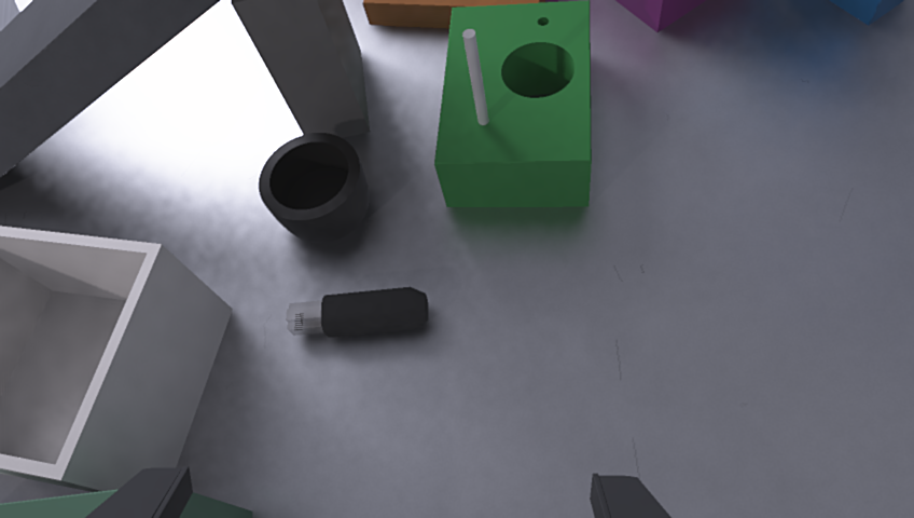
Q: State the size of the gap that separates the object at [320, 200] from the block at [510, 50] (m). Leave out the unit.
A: 0.034
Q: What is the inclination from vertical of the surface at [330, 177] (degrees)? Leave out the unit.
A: 90
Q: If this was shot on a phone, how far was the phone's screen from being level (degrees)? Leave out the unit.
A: 28
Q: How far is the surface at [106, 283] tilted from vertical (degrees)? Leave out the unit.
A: 0
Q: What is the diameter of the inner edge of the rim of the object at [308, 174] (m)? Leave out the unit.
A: 0.035
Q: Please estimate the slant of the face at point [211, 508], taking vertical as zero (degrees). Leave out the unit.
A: 0
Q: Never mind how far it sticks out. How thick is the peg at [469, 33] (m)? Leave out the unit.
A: 0.004
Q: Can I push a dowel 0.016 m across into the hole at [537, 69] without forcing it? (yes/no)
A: Yes
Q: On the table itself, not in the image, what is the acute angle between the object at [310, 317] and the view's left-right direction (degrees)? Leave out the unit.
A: 2
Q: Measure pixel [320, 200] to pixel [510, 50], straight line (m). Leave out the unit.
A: 0.107
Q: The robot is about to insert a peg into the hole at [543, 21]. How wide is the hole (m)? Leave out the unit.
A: 0.005
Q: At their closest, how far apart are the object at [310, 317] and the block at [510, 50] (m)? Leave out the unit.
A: 0.045
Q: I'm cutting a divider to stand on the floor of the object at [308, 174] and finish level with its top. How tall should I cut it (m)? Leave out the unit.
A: 0.018
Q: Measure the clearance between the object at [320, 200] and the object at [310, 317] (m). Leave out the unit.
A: 0.029
